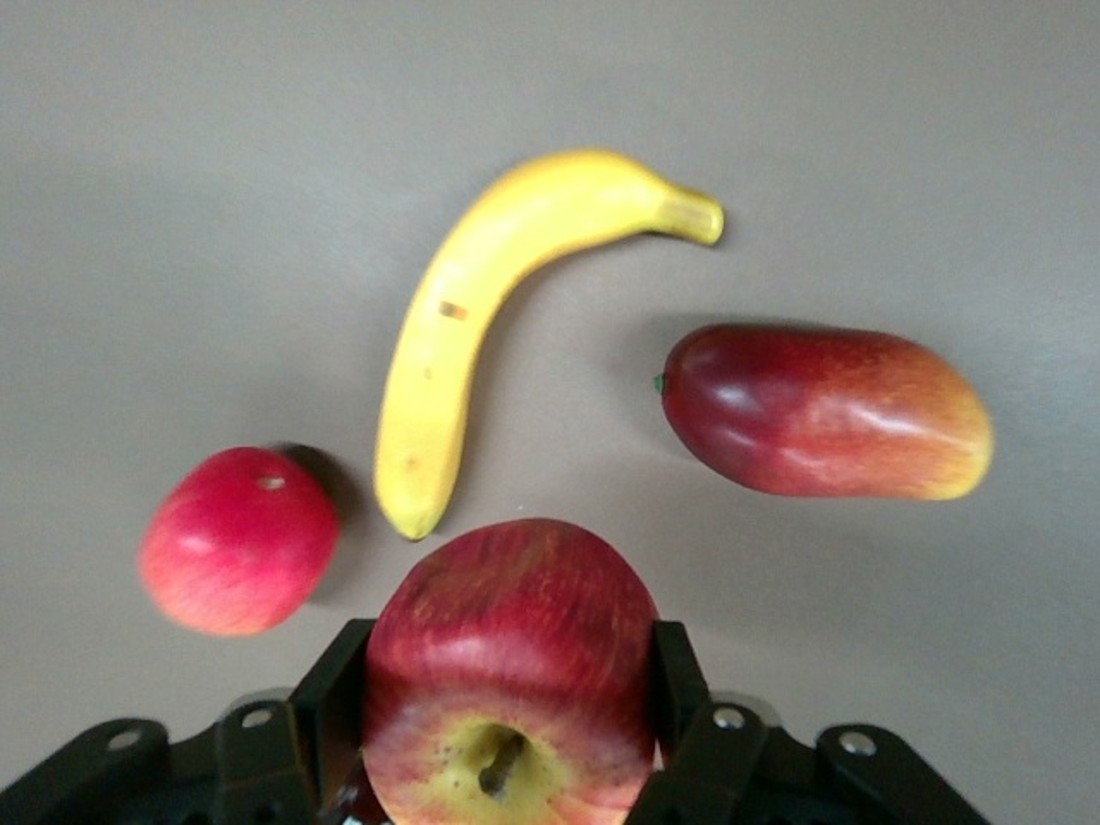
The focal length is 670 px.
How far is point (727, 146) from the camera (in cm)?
26.8
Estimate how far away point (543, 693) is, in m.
0.125
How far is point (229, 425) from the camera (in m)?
0.323
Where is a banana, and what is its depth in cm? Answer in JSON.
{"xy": [559, 205], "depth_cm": 25.0}
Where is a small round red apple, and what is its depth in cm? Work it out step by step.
Pixel: (238, 545)
Edge pixels: (179, 486), (299, 606)
Size in the image = √((299 - 179)² + (606 - 486)²) = 170 px
Real size ≈ 7.0 cm
Distance from the camera = focal length · real size / size in the image = 670 · 7.0 / 170 = 27.6 cm
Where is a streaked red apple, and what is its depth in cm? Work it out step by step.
Pixel: (506, 717)
Edge pixels: (366, 672), (648, 672)
Size in the image = 648 - 366 = 282 px
Real size ≈ 5.7 cm
Distance from the camera = focal length · real size / size in the image = 670 · 5.7 / 282 = 13.5 cm
